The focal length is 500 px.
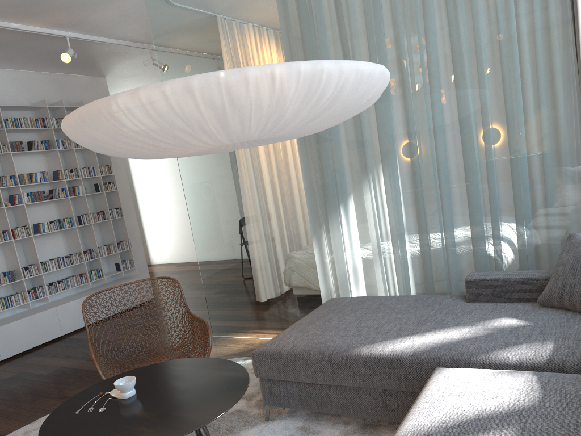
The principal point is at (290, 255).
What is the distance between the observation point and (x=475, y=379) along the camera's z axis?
1861 millimetres

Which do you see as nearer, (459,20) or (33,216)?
(459,20)

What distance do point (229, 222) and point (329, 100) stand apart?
2.22m

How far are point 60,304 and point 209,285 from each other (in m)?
2.02

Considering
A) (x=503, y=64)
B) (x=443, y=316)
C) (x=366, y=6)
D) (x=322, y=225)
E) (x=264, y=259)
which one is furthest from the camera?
(x=264, y=259)

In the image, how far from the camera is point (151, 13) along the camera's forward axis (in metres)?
3.89

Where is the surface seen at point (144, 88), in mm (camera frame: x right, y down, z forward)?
(-479, -551, 1651)

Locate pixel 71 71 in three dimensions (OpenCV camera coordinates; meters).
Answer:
(-2.49, -2.09, 5.71)

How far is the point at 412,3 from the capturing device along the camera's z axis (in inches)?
115

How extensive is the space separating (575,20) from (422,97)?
2.75 feet

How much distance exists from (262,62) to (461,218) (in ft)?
5.65

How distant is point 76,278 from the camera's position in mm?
5512

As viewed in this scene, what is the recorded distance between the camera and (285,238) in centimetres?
374

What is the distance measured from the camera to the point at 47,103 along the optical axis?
18.2ft

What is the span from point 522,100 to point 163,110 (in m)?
2.03

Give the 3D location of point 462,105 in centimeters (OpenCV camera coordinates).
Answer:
(99, -87, 290)

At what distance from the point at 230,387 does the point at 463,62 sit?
2.19 m

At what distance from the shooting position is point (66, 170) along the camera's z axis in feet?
17.9

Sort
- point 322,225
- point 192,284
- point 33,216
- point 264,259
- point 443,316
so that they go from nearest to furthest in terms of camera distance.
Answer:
point 443,316
point 322,225
point 264,259
point 33,216
point 192,284

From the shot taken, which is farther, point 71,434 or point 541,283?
point 541,283

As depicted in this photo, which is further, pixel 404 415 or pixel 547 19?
pixel 547 19

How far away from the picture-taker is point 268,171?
368 cm

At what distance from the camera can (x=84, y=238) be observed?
5817 millimetres
